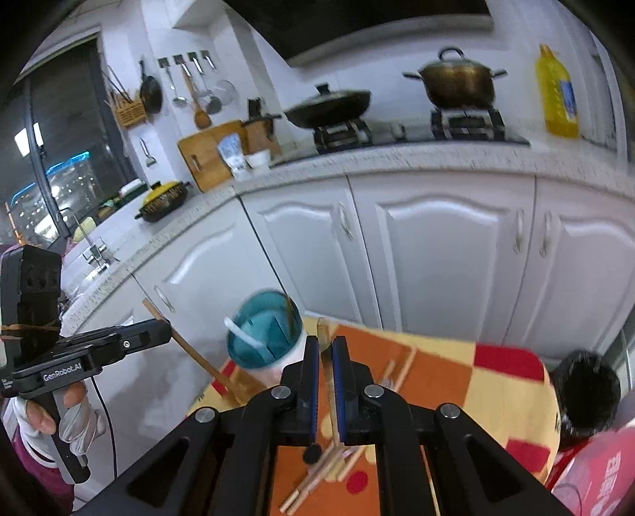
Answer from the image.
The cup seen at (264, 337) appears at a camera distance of 39.1cm.
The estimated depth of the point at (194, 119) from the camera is 84.6cm.
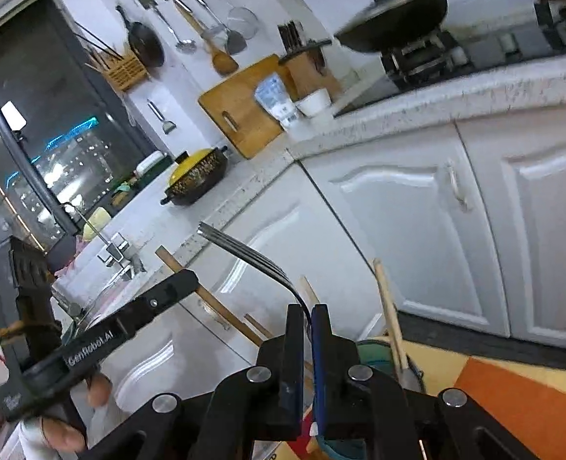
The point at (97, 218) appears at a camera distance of 102.4cm.
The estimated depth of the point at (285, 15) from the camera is 92.7cm.
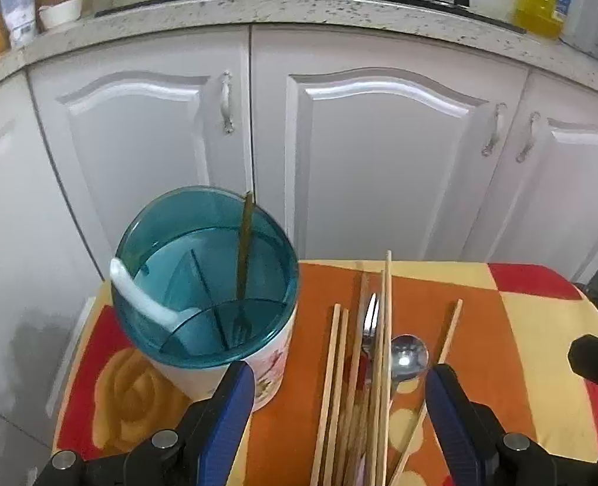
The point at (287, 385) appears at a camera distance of 29.1cm.
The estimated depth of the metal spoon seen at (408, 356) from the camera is 29.0cm.
